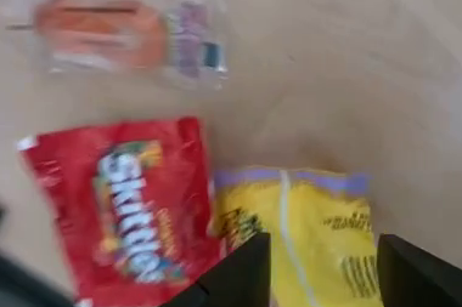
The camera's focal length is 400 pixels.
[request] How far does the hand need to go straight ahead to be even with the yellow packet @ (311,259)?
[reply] 3.4 centimeters.
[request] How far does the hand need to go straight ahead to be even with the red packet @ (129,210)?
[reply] 4.4 centimeters.
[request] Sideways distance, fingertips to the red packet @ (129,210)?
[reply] 7.2 centimeters to the left.
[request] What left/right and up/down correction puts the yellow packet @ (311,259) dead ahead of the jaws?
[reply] 0.1 centimeters to the left and 2.6 centimeters down.
